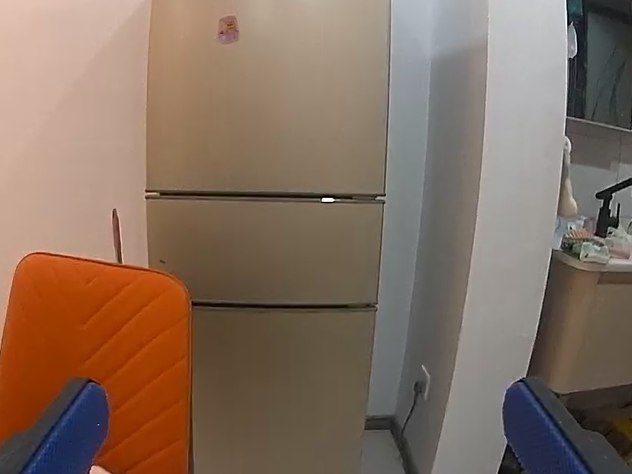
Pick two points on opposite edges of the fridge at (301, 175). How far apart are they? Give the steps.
True size ≈ 50.6 cm
Opposite edges: (147, 170), (385, 178)
Size in the image = √((385 − 147)² + (178 − 170)²) = 238 px
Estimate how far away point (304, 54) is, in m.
0.927
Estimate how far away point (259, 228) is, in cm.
100.1
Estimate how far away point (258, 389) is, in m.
1.085
